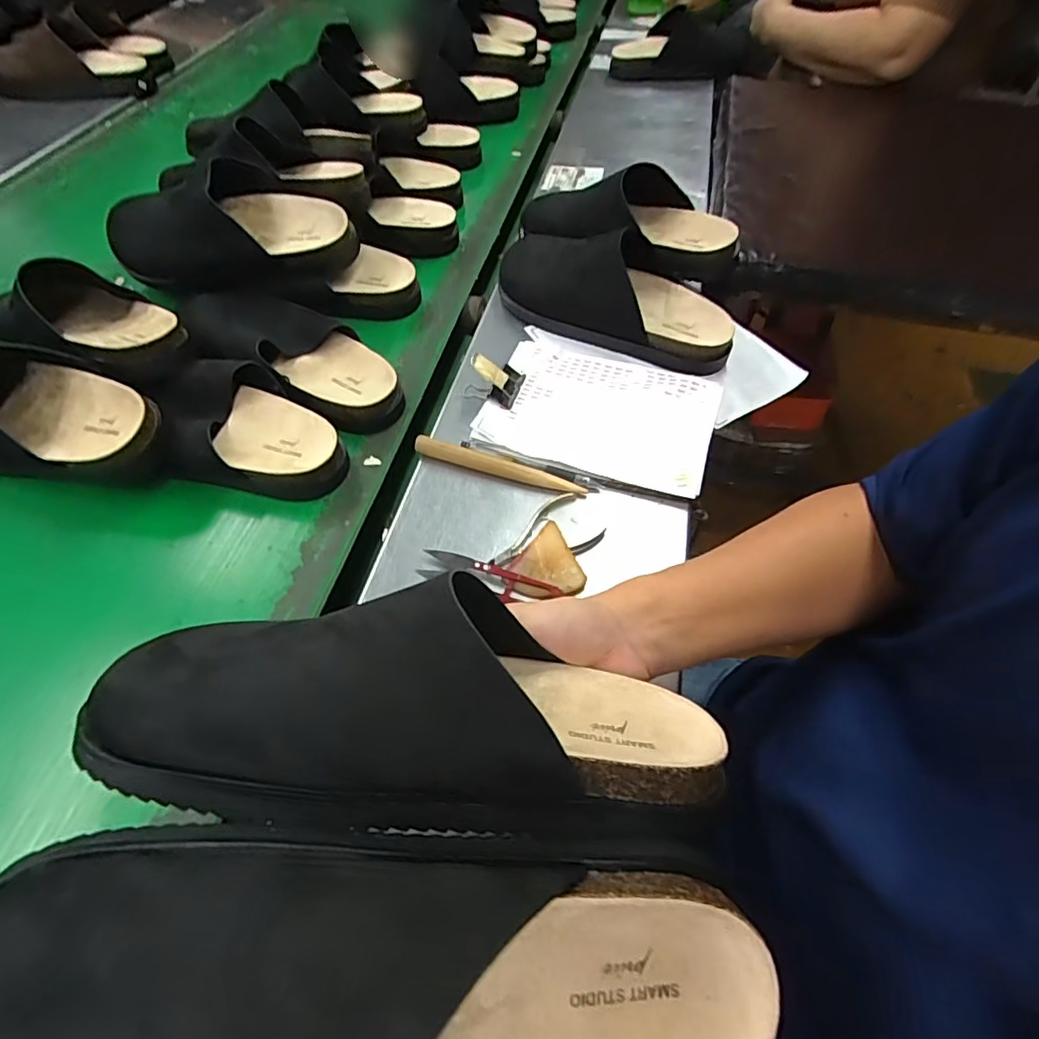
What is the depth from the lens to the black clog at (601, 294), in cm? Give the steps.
Edge pixels: (502, 257), (734, 332)
True size across the line of sight ≈ 25.9 cm
Size in pixels = sqrt((734 - 502)^2 + (332 - 257)^2) = 244 px
Focal length ≈ 550 px
Distance from the camera = focal length * true size / size in pixels = 550 * 25.9 / 244 = 58.4 cm
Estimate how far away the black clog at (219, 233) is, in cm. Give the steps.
Edge pixels: (106, 238), (345, 210)
True size across the line of sight ≈ 27.4 cm
Size in pixels = sqrt((345 - 106)^2 + (238 - 210)^2) = 241 px
Distance from the camera = focal length * true size / size in pixels = 550 * 27.4 / 241 = 62.5 cm
